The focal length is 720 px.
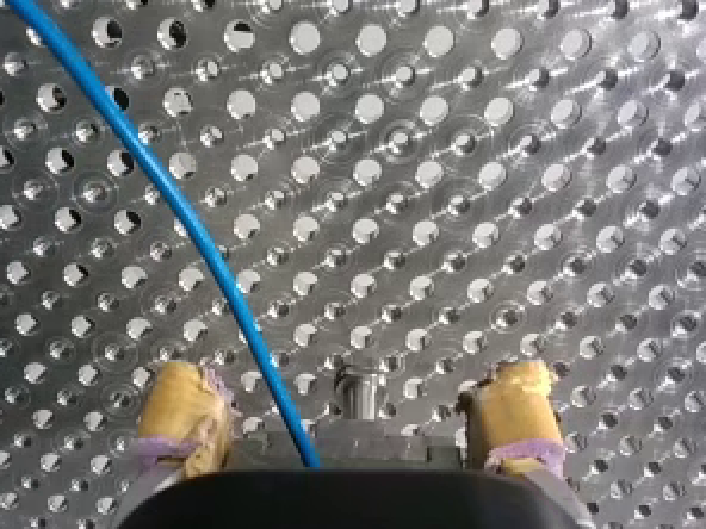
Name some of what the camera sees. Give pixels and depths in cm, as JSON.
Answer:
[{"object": "small metal stud", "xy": [358, 399], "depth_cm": 24.8}]

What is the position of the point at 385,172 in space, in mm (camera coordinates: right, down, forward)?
(10, -29, 232)

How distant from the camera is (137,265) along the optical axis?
0.810 feet

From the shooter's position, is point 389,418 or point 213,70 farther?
point 389,418

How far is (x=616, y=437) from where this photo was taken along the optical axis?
0.868 ft

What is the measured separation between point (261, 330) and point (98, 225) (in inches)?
2.58

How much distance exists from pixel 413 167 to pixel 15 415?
0.578ft

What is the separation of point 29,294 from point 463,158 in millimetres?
157

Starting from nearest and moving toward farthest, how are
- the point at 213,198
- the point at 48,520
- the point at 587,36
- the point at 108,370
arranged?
the point at 587,36 < the point at 213,198 < the point at 108,370 < the point at 48,520

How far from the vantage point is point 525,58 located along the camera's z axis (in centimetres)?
21.8

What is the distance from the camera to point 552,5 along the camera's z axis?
0.213m

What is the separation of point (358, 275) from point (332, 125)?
52mm

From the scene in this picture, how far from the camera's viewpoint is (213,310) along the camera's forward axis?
0.827 ft

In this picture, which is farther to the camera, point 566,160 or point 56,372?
point 56,372

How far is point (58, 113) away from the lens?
229 mm

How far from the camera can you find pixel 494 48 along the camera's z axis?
218 millimetres

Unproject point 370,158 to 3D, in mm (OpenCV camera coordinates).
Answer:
(6, -34, 230)

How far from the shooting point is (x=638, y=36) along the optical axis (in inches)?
8.47
